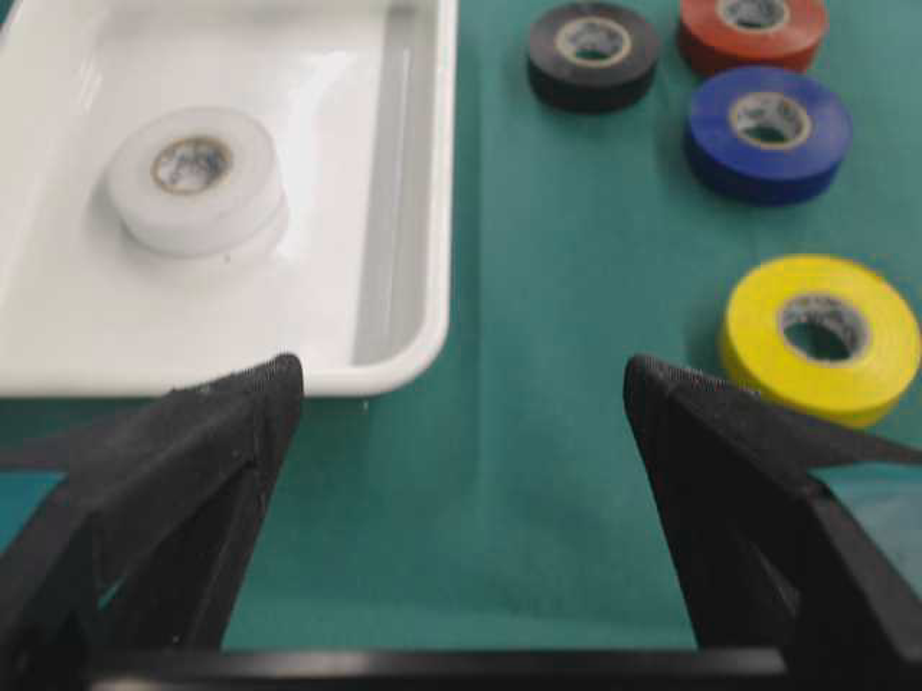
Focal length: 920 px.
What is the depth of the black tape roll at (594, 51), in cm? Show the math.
True span ≈ 6.3 cm
Opposite edges: (529, 57), (657, 57)
Span in the image = 657 − 529 = 128 px
Depth = focal length × true span / span in the image = 920 × 6.3 / 128 = 45.3 cm
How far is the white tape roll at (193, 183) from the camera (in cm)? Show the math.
True span ≈ 7.3 cm
Opposite edges: (114, 202), (276, 162)
Span in the image = √((276 − 114)² + (202 − 162)²) = 167 px
Depth = focal length × true span / span in the image = 920 × 7.3 / 167 = 40.2 cm
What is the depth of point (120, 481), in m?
0.10
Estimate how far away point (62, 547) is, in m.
0.09
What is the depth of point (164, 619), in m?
0.12
